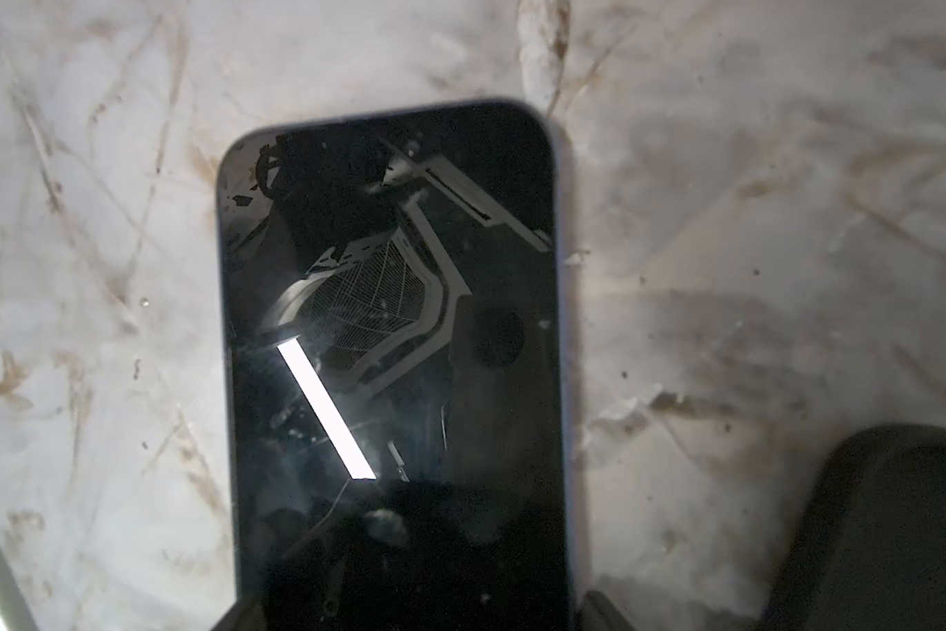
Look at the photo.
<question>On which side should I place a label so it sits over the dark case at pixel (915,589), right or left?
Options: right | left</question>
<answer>right</answer>
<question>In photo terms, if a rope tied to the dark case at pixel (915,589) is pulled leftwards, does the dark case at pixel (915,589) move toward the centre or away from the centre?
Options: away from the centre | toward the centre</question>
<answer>toward the centre</answer>
